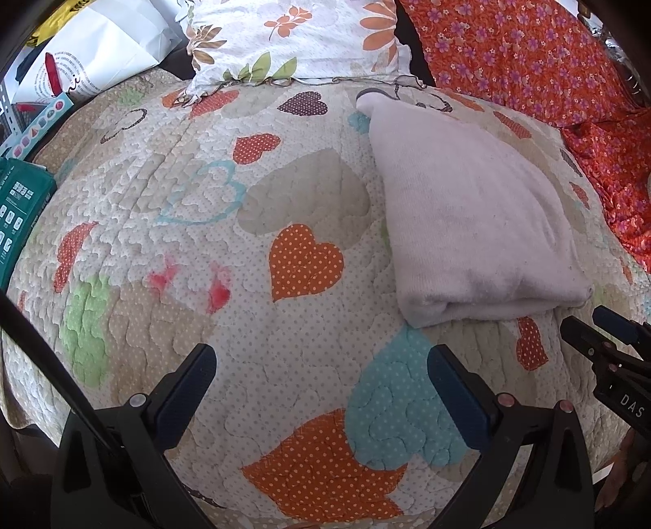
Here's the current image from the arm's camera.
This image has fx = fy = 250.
[request] Which has the larger depth value, the spot at (258, 66) or the spot at (333, 394)?
[reply] the spot at (258, 66)
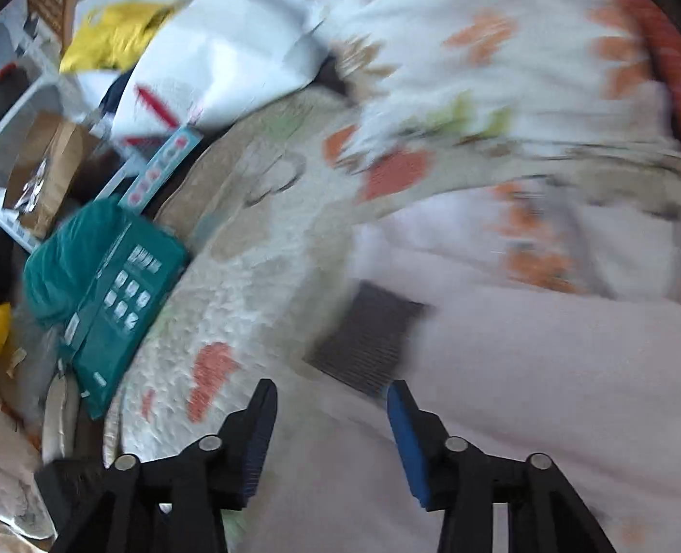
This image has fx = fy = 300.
[request] Which has the larger depth value, the spot at (238, 479) or the spot at (398, 71)?
[reply] the spot at (398, 71)
